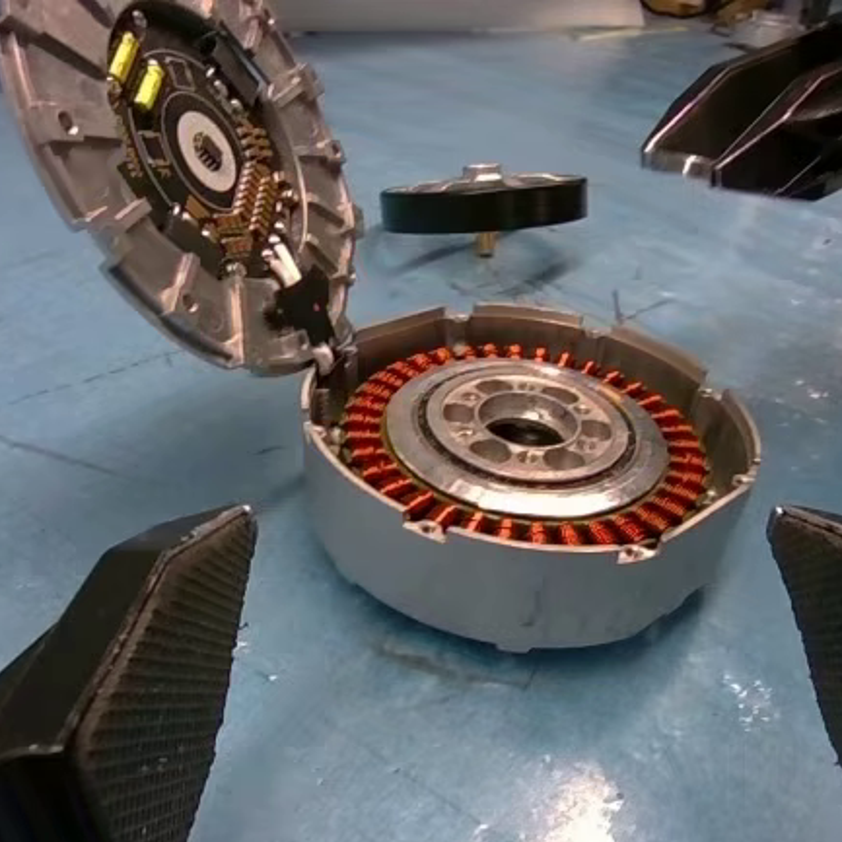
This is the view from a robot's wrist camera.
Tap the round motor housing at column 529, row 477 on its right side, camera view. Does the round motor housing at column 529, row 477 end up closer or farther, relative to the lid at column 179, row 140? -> closer
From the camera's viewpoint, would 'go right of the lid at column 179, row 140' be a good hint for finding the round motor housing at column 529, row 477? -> yes
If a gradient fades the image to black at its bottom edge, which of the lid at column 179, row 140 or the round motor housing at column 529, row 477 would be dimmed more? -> the round motor housing
